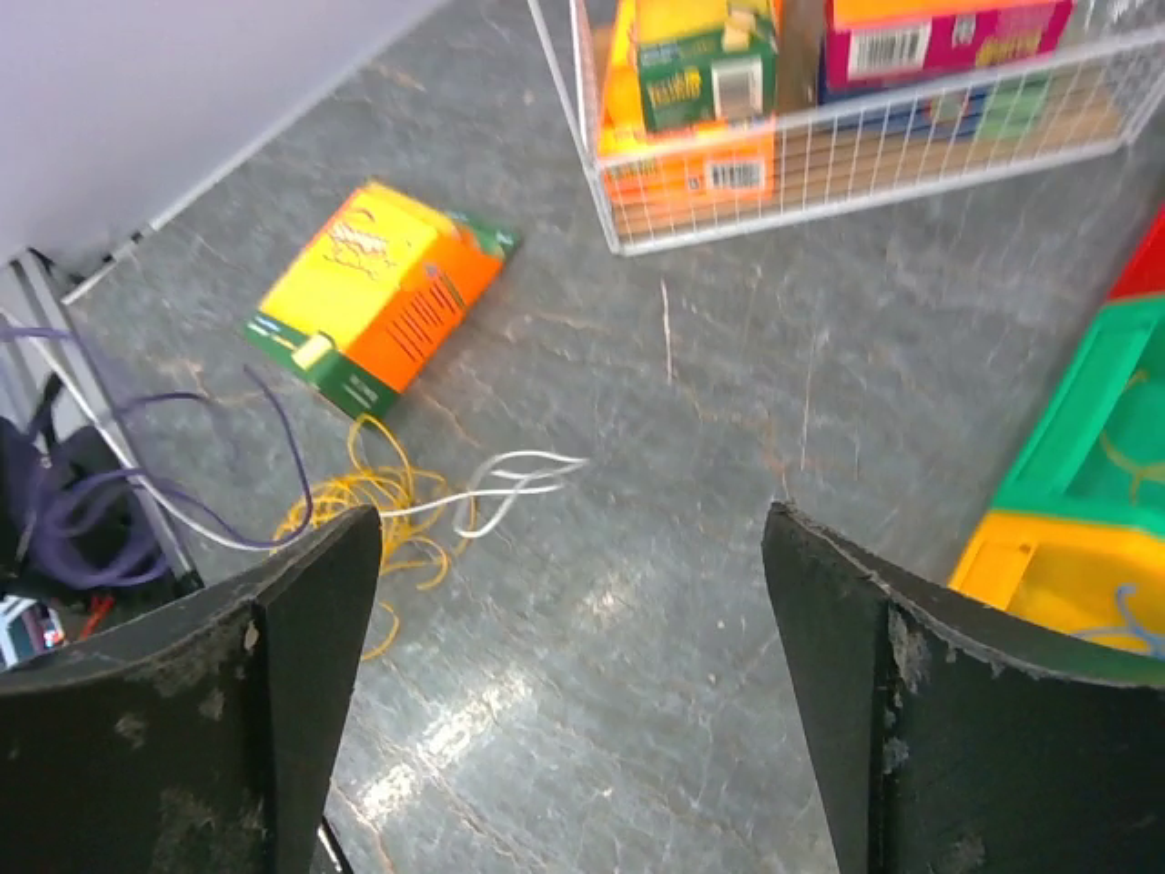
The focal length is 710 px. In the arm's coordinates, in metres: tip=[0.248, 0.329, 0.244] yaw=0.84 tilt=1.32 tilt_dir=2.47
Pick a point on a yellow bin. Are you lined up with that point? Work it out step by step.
Yellow bin: pixel (1053, 572)
Where the gripper would land, going straight down: (675, 664)
Offset right in the picture: about 0.164 m
Offset up in the picture: about 0.025 m
Picture right, in the arm's axes = (cos(yaw), sin(yaw)) = (cos(0.84), sin(0.84)) = (0.667, 0.745)
Picture up, in the arm's axes = (-sin(yaw), cos(yaw)) = (-0.745, 0.667)
Move = offset right * picture right + offset up * picture up = 0.164 * (0.667, 0.745) + 0.025 * (-0.745, 0.667) = (0.091, 0.139) m
Target = tip + move = (0.248, 0.329) + (0.091, 0.139) = (0.339, 0.468) m
Length of the move = sqrt(0.091^2 + 0.139^2) = 0.166 m
Lined up (within 0.02 m)? 0.166 >= 0.02, so no
